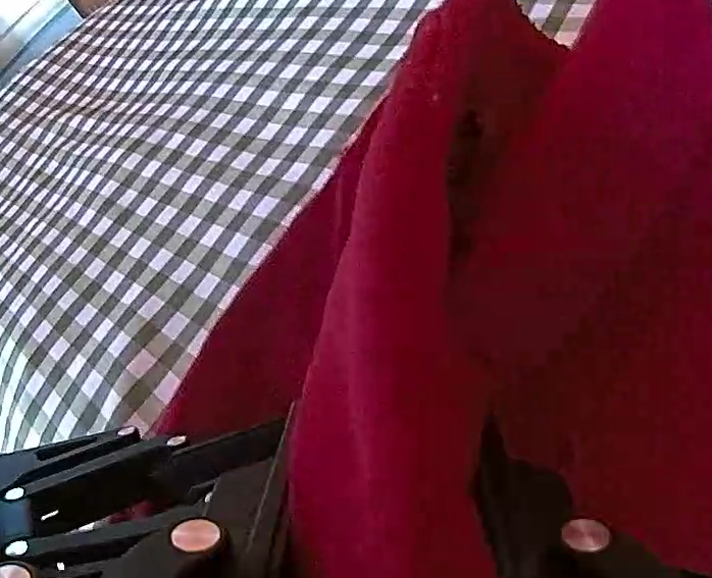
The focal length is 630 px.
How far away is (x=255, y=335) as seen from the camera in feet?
0.822

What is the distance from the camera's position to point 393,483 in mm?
81

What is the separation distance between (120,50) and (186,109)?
0.731 feet

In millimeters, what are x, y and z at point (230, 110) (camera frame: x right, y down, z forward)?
(-91, -128, 437)

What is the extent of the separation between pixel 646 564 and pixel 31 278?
18.00 inches

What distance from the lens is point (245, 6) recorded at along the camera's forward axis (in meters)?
0.536

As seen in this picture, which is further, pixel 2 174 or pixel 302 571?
pixel 2 174

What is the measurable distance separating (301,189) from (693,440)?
24.2cm

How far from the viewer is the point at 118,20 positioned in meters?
0.676

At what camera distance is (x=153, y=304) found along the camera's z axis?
1.138 feet

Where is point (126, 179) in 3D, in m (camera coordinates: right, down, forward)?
(-0.171, -0.080, 0.447)

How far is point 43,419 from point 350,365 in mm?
307

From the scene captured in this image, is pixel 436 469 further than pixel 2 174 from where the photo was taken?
No

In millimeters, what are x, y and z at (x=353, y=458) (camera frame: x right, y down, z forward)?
(0, 23, 85)

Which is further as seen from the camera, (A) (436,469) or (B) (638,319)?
(B) (638,319)

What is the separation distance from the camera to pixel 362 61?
397 mm

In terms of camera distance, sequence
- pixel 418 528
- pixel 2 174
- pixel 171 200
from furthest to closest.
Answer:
pixel 2 174
pixel 171 200
pixel 418 528

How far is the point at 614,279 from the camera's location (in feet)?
0.671

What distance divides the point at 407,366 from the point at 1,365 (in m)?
0.390

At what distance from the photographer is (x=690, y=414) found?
174 mm

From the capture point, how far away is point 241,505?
3.36 inches

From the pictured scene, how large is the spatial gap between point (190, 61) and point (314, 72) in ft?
0.545

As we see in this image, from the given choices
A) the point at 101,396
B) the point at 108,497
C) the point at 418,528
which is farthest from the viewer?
the point at 101,396
